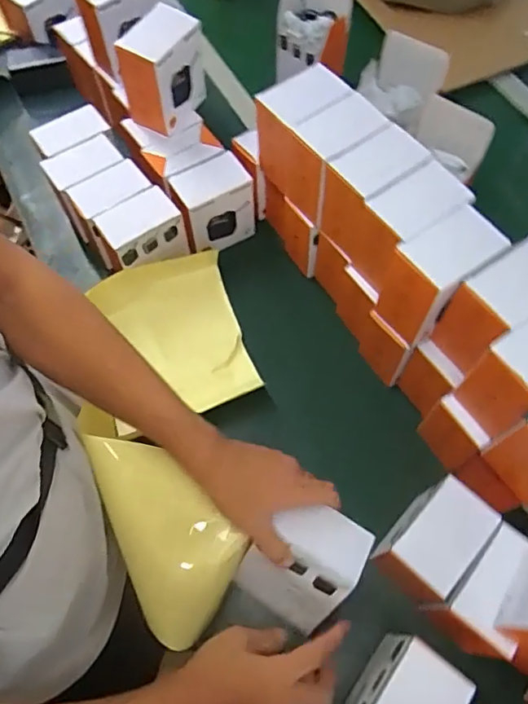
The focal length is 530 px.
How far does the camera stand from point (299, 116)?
61.5 centimetres

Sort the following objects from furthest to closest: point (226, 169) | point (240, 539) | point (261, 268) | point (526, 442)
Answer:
point (261, 268) > point (226, 169) > point (240, 539) > point (526, 442)

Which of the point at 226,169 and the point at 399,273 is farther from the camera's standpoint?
the point at 226,169

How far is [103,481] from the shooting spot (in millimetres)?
488

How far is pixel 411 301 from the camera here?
0.55 meters

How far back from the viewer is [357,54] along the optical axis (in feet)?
3.87

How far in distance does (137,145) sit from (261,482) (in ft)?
1.75

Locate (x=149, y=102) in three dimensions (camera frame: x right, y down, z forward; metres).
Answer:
(-0.155, -0.338, 0.716)

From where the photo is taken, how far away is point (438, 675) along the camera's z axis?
45.2 cm

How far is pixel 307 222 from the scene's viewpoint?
68.3 cm

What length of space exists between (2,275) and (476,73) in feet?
3.26

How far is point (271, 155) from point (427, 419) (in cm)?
37.7

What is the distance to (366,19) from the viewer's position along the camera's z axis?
110.6 centimetres

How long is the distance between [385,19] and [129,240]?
2.650 feet

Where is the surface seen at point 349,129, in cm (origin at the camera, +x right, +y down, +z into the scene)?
(9.5, -24.8, 59.0)

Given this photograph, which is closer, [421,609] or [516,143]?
[421,609]

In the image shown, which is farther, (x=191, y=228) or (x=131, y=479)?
(x=191, y=228)

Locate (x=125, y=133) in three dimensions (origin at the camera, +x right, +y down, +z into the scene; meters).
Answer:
(-0.203, -0.319, 0.771)

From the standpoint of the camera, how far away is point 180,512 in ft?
1.67

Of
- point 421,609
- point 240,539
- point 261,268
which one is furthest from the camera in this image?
point 261,268

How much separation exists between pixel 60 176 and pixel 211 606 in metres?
0.58

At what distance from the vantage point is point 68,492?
0.45 m

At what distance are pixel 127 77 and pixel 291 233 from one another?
302 millimetres
